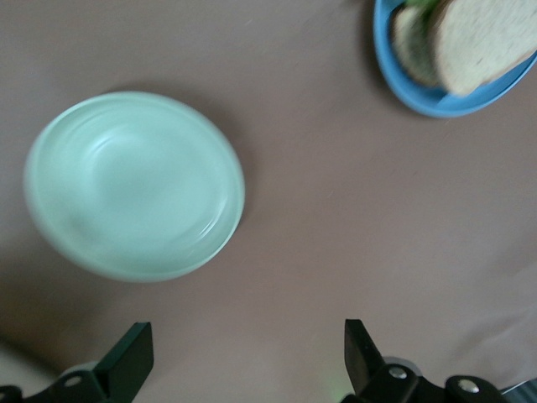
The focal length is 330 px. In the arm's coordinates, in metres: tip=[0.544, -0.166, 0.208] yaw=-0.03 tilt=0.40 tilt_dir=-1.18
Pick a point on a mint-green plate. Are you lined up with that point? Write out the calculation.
Mint-green plate: pixel (135, 180)
Going straight down, the gripper lands at: (227, 181)
Gap right in the picture ≈ -0.093 m
Gap up in the picture ≈ 0.007 m
Picture right, in the arm's axes = (cos(yaw), sin(yaw)) = (cos(-0.03), sin(-0.03)) = (1.000, -0.030)
Picture up, in the arm's axes = (-sin(yaw), cos(yaw)) = (0.030, 1.000)
Move = gap right · picture right + gap up · picture up = -0.093 · (1.000, -0.030) + 0.007 · (0.030, 1.000) = (-0.093, 0.010) m
New position = tip + move = (0.544, -0.166) + (-0.093, 0.010) = (0.451, -0.156) m
Length of the move = √((-0.093)² + 0.010²) = 0.094 m
Lined up (within 0.02 m)? 0.094 ≥ 0.02, so no
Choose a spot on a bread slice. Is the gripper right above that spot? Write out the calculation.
Bread slice: pixel (480, 38)
Going straight down, the gripper lands at: (227, 181)
Gap right in the picture ≈ 0.239 m
Gap up in the picture ≈ 0.130 m
Picture right, in the arm's axes = (cos(yaw), sin(yaw)) = (cos(-0.03), sin(-0.03)) = (1.000, -0.030)
Picture up, in the arm's axes = (-sin(yaw), cos(yaw)) = (0.030, 1.000)
Move = gap right · picture right + gap up · picture up = 0.239 · (1.000, -0.030) + 0.130 · (0.030, 1.000) = (0.243, 0.123) m
New position = tip + move = (0.544, -0.166) + (0.243, 0.123) = (0.787, -0.043) m
Length of the move = √(0.243² + 0.123²) = 0.272 m
Lined up (within 0.02 m)? 0.272 ≥ 0.02, so no
